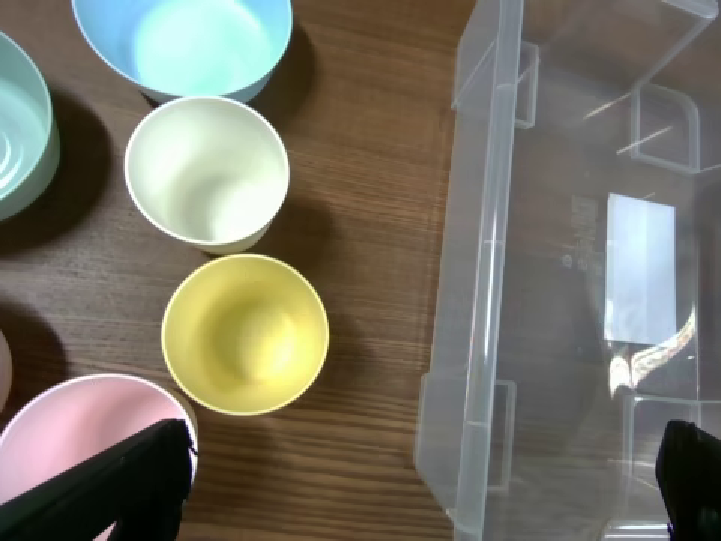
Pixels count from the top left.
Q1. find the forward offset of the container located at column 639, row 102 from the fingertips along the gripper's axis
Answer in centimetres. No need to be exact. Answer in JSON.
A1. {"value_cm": 39}

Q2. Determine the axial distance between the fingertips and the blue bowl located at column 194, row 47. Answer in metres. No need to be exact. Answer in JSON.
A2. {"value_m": 0.29}

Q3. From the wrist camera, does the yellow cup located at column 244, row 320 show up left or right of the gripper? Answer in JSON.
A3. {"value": "left"}

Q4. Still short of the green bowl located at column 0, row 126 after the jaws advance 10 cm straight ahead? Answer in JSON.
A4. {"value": true}

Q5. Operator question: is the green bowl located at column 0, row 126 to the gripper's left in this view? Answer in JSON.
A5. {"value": true}

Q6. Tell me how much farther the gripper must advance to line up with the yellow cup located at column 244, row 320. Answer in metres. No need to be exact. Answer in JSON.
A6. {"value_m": 0.19}

